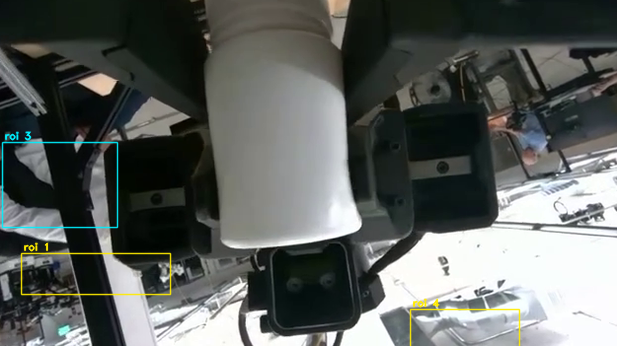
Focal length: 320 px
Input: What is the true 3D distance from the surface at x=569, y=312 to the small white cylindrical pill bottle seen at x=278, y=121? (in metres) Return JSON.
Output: {"answer_m": 3.81}
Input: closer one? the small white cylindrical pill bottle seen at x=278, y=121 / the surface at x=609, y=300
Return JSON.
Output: {"answer": "small white cylindrical pill bottle seen at x=278, y=121"}
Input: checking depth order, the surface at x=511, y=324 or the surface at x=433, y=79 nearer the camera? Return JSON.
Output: {"answer": "surface at x=511, y=324"}
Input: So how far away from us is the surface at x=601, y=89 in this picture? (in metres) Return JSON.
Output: {"answer_m": 3.13}
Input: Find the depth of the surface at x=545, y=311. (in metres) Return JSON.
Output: {"answer_m": 2.94}
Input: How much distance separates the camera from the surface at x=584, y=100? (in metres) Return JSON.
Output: {"answer_m": 3.29}
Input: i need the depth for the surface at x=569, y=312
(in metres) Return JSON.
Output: {"answer_m": 2.83}
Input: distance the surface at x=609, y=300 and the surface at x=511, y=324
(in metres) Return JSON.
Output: {"answer_m": 0.82}
